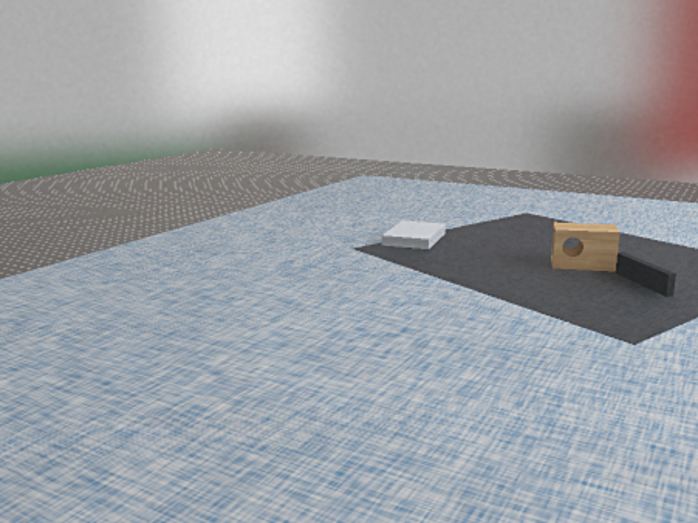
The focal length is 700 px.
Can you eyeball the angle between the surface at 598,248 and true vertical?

0 deg

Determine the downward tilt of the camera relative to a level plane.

16 deg

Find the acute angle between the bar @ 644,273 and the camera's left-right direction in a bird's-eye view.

76 deg

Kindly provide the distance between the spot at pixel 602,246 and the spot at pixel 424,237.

20.8 cm

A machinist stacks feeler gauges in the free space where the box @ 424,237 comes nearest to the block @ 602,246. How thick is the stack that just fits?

14.4 cm

